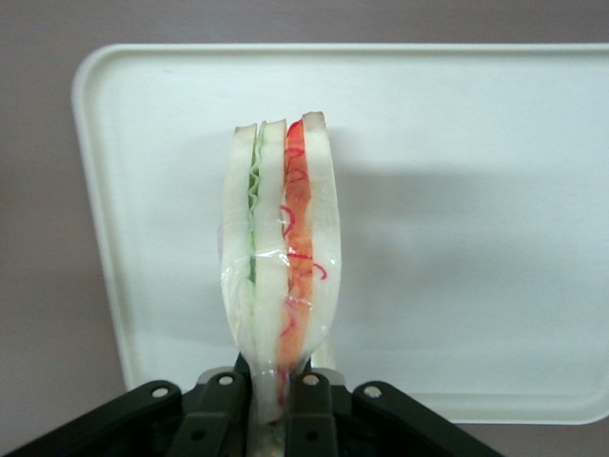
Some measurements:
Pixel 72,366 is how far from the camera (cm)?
29.1
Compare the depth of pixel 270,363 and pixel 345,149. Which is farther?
pixel 345,149
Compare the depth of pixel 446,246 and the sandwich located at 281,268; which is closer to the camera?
sandwich located at 281,268
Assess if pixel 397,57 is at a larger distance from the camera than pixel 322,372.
Yep.
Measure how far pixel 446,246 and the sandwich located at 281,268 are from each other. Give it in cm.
14.8
